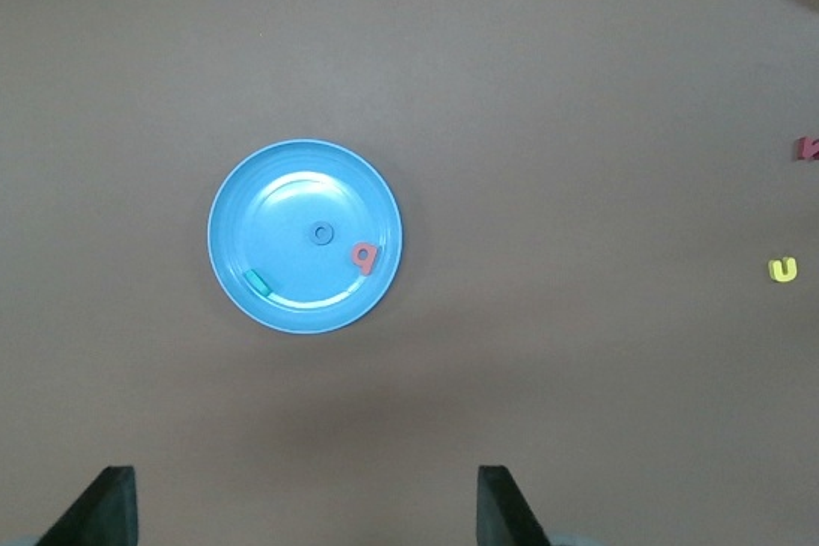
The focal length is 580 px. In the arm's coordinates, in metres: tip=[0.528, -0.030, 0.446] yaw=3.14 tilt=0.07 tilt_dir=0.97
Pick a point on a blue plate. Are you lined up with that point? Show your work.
Blue plate: at (305, 237)
Going straight down, the gripper lands at: (352, 256)
Gap right in the image ≈ -0.048 m
Gap up in the image ≈ 0.021 m
Image right, in the arm's axes = (cos(yaw), sin(yaw)) = (cos(3.14), sin(3.14)) = (-1.000, 0.002)
Image up, in the arm's axes = (-sin(yaw), cos(yaw)) = (-0.002, -1.000)
Move = gap right * image right + gap up * image up = -0.048 * (-1.000, 0.002) + 0.021 * (-0.002, -1.000) = (0.048, -0.021) m
New position = tip + move = (0.528, -0.030) + (0.048, -0.021) = (0.576, -0.051) m
Length of the move = sqrt(0.048^2 + (-0.021)^2) = 0.052 m
Lined up (within 0.02 m)? 0.052 >= 0.02, so no
